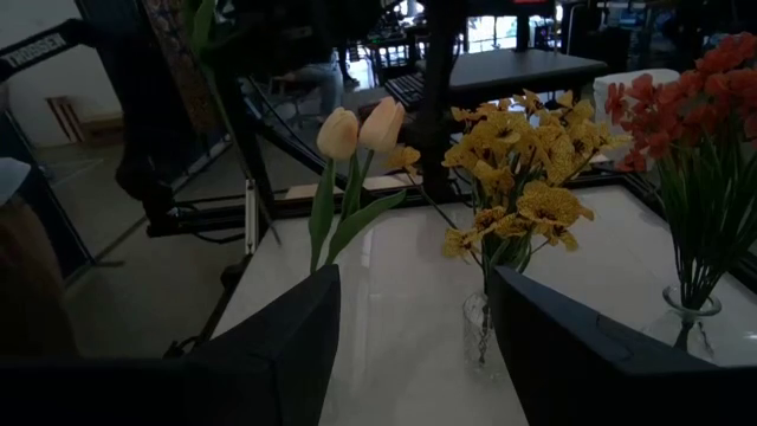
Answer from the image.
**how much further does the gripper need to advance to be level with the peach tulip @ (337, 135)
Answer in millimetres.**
about 216 millimetres

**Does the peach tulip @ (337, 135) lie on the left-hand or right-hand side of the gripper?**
left

